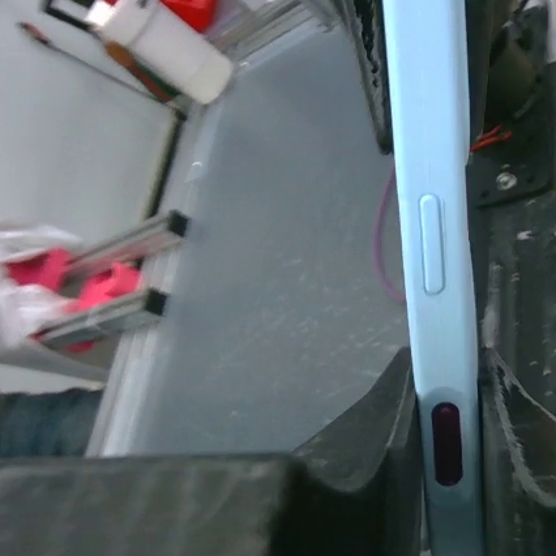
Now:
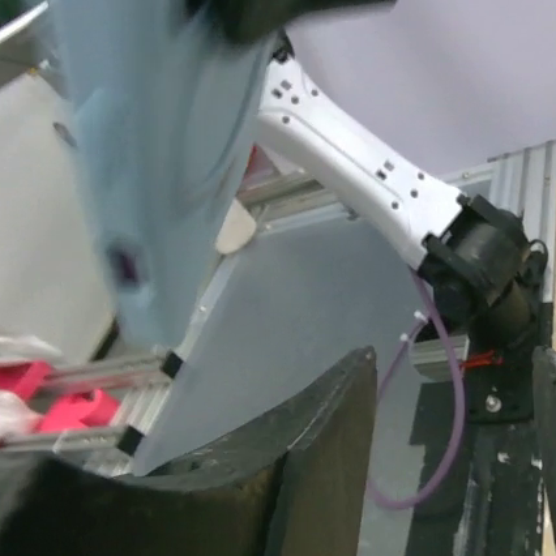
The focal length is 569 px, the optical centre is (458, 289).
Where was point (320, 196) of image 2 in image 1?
[292, 17]
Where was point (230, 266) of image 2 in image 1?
[215, 115]
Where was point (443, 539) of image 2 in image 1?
hidden
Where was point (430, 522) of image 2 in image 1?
hidden
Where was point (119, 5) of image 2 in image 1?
out of view
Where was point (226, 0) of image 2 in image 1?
moved
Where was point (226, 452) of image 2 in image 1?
on the gripper
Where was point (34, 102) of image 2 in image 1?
out of view
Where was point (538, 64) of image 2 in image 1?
out of view
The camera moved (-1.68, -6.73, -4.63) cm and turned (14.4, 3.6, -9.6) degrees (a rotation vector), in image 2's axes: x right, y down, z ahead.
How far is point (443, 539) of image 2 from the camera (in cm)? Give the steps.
Match in image 1: hidden, so can't triangulate
Estimated depth: about 44.1 cm
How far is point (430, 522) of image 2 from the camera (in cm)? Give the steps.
Match in image 1: hidden, so can't triangulate
Estimated depth: about 45.5 cm
